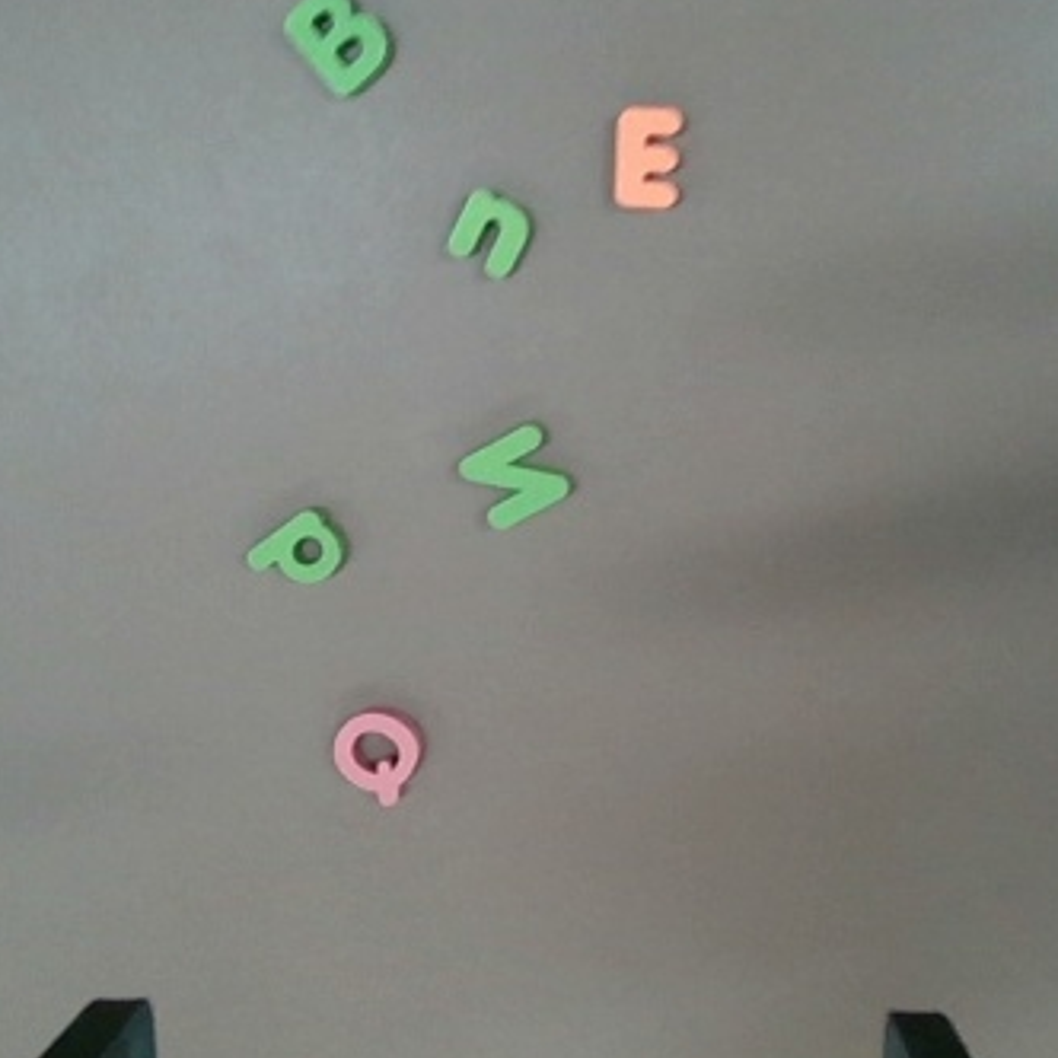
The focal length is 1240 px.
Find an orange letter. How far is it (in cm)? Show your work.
Location: (642, 125)
Edge pixels: (646, 209), (650, 107)
Size in the image = √((650 − 646)² + (209 − 107)²) = 102 px
Physical size ≈ 3.3 cm
Depth = focal length × physical size ÷ size in the image = 1240 × 3.3 ÷ 102 = 40.1 cm
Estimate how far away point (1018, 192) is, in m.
0.423
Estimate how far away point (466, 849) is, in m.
0.497
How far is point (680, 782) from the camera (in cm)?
48.7
